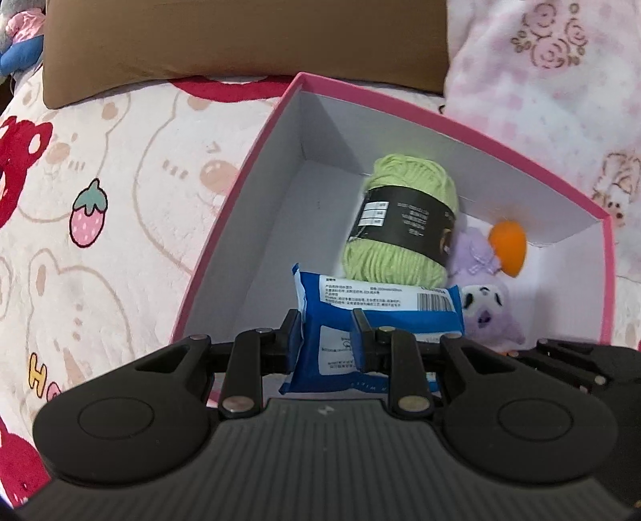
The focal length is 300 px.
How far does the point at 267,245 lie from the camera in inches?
10.11

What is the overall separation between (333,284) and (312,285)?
0.012 metres

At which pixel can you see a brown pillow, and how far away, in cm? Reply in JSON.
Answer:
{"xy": [240, 40], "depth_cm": 24.9}

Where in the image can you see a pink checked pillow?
(561,80)

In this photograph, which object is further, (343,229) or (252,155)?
(343,229)

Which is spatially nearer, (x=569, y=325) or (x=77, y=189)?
(x=569, y=325)

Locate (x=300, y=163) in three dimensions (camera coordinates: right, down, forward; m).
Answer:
(-0.022, -0.080, 0.278)

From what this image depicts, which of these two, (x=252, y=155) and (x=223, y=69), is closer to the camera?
(x=252, y=155)

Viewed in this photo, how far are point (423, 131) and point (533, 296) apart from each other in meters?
0.211

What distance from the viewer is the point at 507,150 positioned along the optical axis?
17.5 centimetres

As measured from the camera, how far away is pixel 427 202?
7.74 inches

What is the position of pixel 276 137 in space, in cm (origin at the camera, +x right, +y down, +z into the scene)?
(-3.1, -7.2, 18.6)

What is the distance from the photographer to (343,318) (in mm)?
160

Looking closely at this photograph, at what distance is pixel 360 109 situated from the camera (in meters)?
0.195

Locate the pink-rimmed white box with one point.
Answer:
(277,180)

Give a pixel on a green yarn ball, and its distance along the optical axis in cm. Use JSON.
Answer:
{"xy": [401, 225], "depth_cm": 19.3}

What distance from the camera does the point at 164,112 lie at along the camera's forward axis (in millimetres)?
294

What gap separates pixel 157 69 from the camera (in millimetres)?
276

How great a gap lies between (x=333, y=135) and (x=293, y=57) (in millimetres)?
120

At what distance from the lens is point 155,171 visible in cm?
27.4

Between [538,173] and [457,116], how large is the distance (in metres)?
0.088

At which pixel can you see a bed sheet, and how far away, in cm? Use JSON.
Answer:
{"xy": [100, 180], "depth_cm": 26.9}
